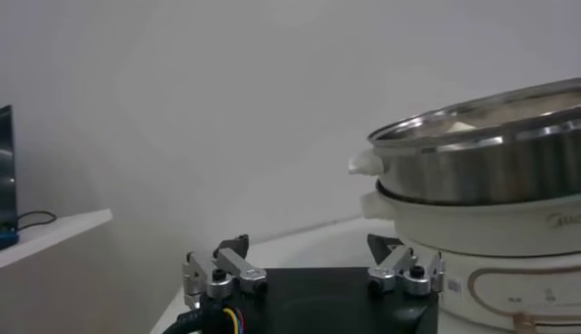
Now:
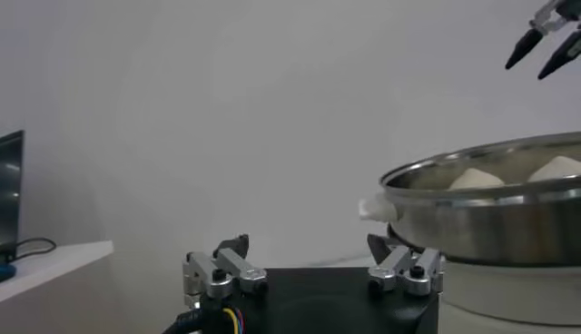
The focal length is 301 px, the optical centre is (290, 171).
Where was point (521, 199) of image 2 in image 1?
[499, 139]
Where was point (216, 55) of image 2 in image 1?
[201, 21]
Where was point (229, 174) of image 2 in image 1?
[221, 143]
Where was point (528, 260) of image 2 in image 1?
[505, 198]
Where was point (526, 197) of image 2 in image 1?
[504, 137]
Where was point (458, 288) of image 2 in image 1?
[442, 230]
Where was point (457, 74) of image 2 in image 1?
[447, 33]
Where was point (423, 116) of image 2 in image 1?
[413, 77]
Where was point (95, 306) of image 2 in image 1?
[99, 277]
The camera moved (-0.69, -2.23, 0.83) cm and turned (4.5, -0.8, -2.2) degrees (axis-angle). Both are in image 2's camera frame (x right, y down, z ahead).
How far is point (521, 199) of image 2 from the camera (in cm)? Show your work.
In image 1: (499, 139)
Lens distortion: small
With the camera's turn undone = (499, 139) rotated by (-4.5, 0.8, 2.2) degrees = (505, 171)
Parallax in y = 171 − 199 = -28 px
Pixels from centre = 171 − 171 = 0 px
Depth = (focal length × move down − pixels from centre × move ahead) / parallax = (301 × (-2.23) − 0 × 0.83) / (-28) = (-671.23 − 0) / (-28) = -671.23 / (-28) = 24.0 cm
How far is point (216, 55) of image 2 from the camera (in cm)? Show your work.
In image 1: (201, 21)
Lens distortion: small
With the camera's turn undone = (201, 21) rotated by (-4.5, 0.8, 2.2) degrees = (214, 47)
Parallax in y = 47 − 55 = -8 px, too small to triangulate
Depth by eye ≈ 67.3 cm
